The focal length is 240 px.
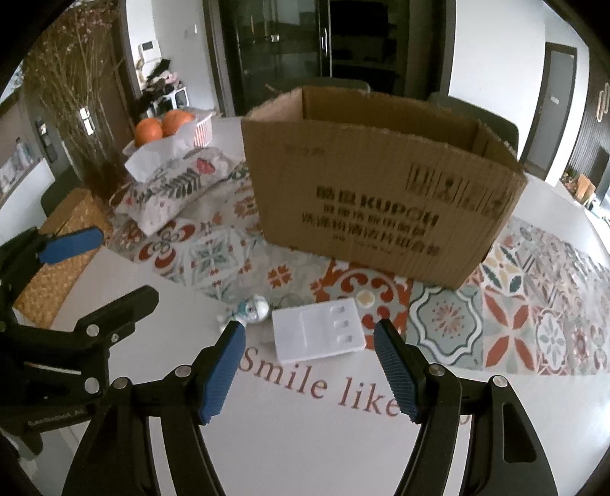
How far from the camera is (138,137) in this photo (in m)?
0.365

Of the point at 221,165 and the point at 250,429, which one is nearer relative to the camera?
the point at 250,429

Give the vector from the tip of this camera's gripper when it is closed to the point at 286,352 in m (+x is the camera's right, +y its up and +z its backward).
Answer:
(-0.019, -0.037, -0.052)

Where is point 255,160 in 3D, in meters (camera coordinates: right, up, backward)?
(-0.047, 0.090, -0.189)

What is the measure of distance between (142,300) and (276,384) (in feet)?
0.427

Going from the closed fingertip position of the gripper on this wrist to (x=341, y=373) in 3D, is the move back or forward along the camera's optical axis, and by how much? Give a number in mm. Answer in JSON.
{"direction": "forward", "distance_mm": 55}

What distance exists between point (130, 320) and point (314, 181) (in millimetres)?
163

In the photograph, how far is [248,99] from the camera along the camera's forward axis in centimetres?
144.8

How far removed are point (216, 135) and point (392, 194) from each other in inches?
23.11

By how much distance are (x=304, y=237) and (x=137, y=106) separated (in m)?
2.090

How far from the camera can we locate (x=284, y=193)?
0.210 metres

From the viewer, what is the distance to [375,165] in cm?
15.2

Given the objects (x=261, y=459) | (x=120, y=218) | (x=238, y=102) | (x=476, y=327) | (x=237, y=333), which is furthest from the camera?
(x=238, y=102)

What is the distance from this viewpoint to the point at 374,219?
192mm

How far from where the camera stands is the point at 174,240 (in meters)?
0.296

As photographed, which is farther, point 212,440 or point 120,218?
point 120,218

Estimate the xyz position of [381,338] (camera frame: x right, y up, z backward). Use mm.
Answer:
(33, -34, -98)

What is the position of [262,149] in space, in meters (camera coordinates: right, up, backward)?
(-0.038, 0.095, -0.178)

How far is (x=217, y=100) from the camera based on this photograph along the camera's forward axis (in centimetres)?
138.4

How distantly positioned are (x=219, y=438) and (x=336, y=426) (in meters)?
0.100

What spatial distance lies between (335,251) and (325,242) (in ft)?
0.051

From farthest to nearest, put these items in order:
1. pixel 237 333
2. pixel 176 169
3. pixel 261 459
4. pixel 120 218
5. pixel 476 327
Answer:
pixel 120 218, pixel 176 169, pixel 476 327, pixel 261 459, pixel 237 333

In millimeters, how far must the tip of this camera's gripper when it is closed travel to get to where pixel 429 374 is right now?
75

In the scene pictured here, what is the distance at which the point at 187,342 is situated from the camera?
0.205 meters

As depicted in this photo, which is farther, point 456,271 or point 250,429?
point 456,271

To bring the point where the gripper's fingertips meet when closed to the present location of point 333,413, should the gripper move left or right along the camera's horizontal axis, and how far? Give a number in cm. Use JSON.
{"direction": "right", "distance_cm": 1.9}

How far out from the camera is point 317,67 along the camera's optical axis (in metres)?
1.131
